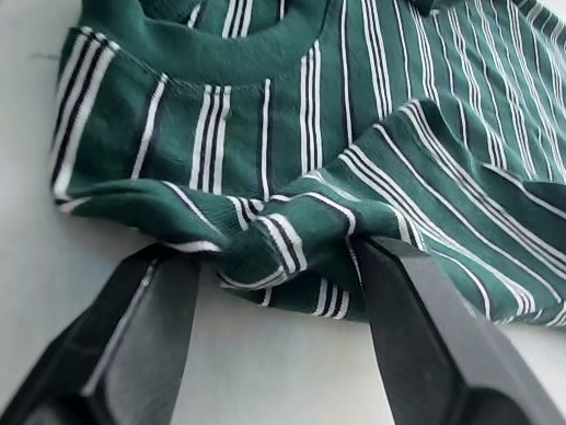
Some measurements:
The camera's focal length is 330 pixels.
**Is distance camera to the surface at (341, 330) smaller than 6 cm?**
No

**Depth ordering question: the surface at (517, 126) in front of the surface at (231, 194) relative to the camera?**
No

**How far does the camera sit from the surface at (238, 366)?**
9.5 cm

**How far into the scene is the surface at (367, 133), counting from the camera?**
14.8 cm

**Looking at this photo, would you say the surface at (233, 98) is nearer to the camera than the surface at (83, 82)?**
No

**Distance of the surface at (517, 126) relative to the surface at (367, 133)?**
12.9 cm

